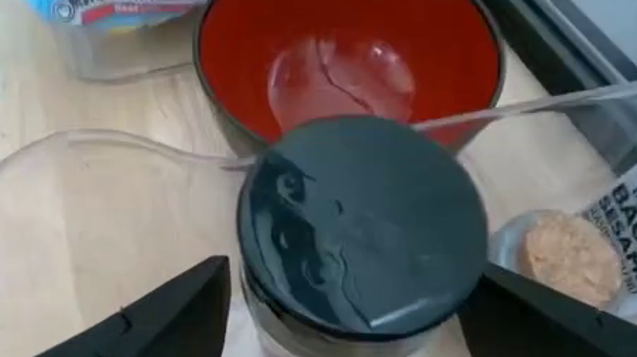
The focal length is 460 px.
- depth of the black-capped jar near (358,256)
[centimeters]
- I'd estimate 7.7 centimeters.
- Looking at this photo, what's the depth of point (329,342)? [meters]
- Close to 0.075 meters.
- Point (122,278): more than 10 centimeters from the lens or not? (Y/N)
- Y
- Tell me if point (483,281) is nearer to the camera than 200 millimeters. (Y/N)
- Y
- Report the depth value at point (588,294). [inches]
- Close to 5.3 inches.
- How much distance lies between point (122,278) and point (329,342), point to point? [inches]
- I get 5.6 inches.
